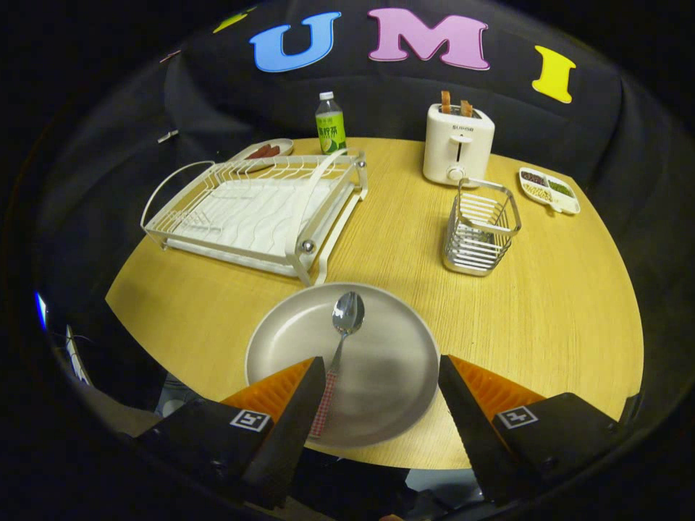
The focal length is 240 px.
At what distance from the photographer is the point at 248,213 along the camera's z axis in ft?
1.380

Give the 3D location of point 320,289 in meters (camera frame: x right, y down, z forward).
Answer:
(-0.029, 0.035, 0.247)

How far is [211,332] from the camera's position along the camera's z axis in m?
0.274

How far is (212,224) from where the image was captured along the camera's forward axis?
1.388ft

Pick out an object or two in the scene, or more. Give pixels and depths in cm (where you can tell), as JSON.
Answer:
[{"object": "metal spoon", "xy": [344, 318], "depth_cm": 23.8}, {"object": "white toaster", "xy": [457, 144], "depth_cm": 32.3}, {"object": "small dish", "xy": [264, 150], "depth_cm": 61.7}, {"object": "metal wire basket", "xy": [481, 228]}, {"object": "green-labelled bottle", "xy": [329, 125], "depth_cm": 42.9}, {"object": "grey round plate", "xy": [379, 376], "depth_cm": 20.3}]

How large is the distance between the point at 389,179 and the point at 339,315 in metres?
0.338

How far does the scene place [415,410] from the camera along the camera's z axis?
0.529 ft

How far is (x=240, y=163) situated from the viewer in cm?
45.6

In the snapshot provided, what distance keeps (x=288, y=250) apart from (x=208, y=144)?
1.039 meters

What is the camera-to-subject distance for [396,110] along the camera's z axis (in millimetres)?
574

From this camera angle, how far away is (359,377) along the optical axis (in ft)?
0.679

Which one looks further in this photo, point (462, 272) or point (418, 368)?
point (462, 272)

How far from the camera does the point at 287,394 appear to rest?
0.097 m

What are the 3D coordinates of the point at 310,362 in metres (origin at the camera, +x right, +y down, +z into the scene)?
(-0.026, 0.073, 0.136)

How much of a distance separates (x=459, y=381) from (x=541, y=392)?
0.598ft

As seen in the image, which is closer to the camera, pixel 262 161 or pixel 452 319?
pixel 452 319

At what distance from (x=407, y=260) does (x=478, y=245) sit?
96 mm

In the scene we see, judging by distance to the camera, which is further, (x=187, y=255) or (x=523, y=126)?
(x=523, y=126)
